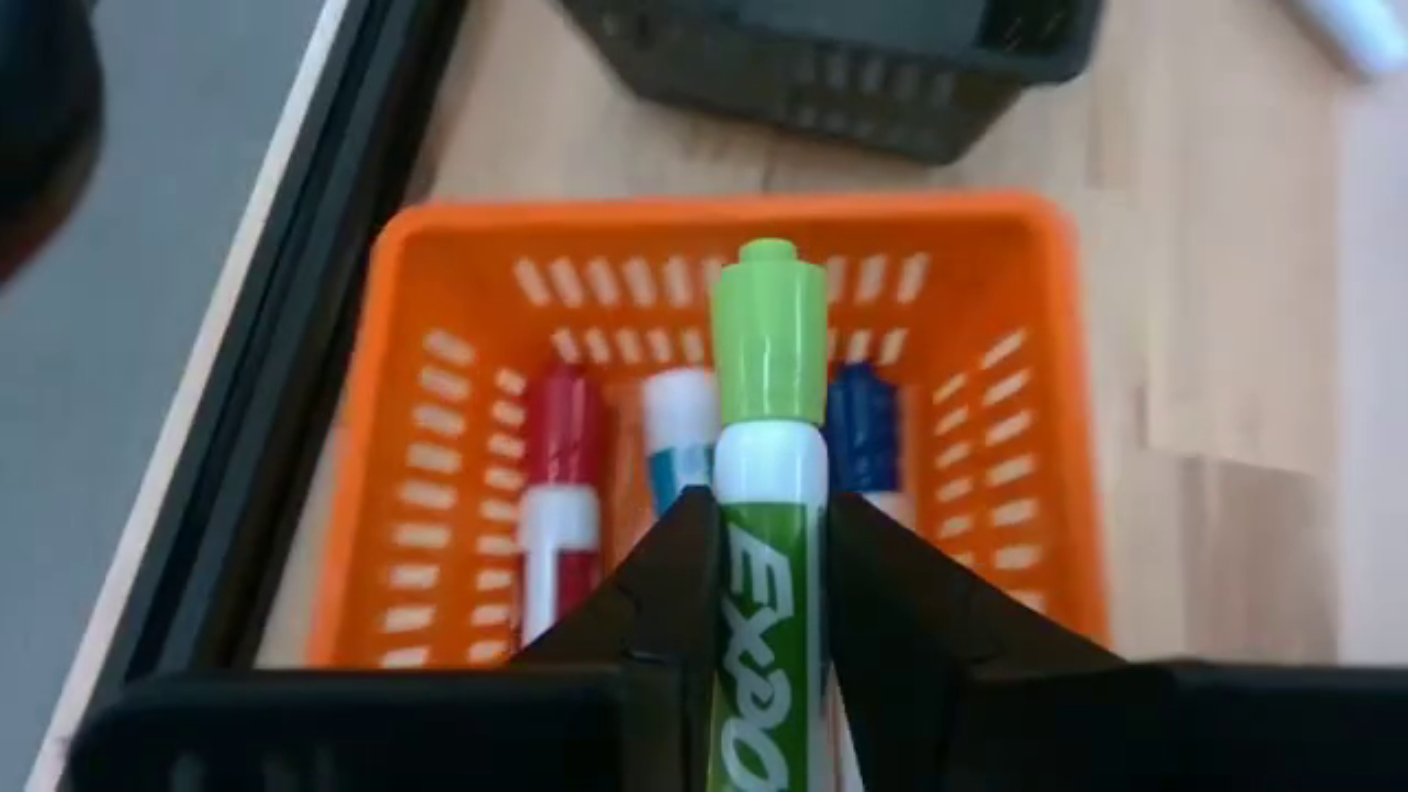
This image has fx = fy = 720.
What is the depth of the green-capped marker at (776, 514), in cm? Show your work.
True span ≈ 1.3 cm
Opposite edges: (724, 514), (821, 514)
Apparent span = 821 - 724 = 97 px
Distance from the camera = focal length · true span / apparent span = 720 · 1.3 / 97 = 9.6 cm
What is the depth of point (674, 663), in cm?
5.8
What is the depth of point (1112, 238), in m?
0.165
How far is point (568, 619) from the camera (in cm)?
6.6
